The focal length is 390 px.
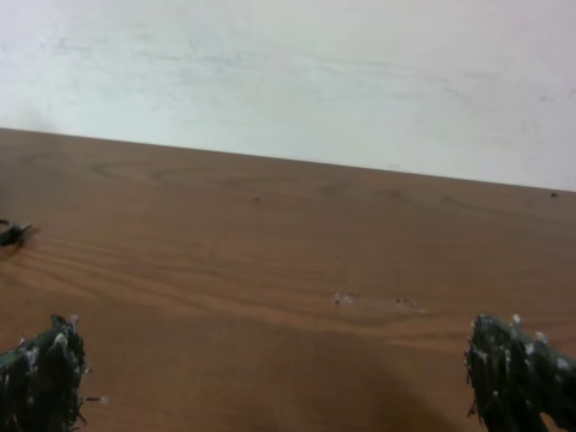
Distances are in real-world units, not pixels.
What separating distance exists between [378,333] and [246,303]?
0.114m

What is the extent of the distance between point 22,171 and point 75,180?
0.083m

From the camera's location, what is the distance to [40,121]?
61.8cm

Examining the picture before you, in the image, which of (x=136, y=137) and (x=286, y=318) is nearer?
(x=286, y=318)

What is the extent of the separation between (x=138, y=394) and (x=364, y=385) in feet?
0.515

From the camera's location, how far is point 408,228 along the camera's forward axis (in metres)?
0.468

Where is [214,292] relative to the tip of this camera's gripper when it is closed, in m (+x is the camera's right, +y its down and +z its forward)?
(-0.061, 0.034, 0.252)

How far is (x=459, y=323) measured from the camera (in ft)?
1.128

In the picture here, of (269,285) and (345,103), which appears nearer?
(269,285)

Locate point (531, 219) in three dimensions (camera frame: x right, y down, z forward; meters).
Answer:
(0.313, 0.004, 0.517)

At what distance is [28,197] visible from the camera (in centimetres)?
45.4

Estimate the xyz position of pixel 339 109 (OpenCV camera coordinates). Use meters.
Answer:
(0.072, -0.152, 0.561)

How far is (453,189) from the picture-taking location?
574 mm

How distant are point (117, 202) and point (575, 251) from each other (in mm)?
540

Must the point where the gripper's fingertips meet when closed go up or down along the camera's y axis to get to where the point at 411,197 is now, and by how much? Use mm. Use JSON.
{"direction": "up", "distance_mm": 60}

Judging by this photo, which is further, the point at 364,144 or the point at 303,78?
the point at 364,144

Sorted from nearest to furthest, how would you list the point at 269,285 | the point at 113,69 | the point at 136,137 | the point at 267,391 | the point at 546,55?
the point at 267,391 < the point at 269,285 < the point at 546,55 < the point at 113,69 < the point at 136,137

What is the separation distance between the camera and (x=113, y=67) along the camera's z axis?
561 mm

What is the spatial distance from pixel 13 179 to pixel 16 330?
0.932ft

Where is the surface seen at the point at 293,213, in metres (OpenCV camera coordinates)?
(0.006, -0.004, 0.474)

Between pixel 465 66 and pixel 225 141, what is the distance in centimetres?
35.0

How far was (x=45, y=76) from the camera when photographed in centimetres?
57.8

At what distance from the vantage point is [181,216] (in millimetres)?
447

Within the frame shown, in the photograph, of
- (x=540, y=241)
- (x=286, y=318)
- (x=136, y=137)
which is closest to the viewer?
(x=286, y=318)

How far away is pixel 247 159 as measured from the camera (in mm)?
600

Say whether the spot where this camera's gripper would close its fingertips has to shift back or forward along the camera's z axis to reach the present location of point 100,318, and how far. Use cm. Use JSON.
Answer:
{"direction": "forward", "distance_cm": 21.3}

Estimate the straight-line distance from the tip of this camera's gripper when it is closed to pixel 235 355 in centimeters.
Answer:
21.2
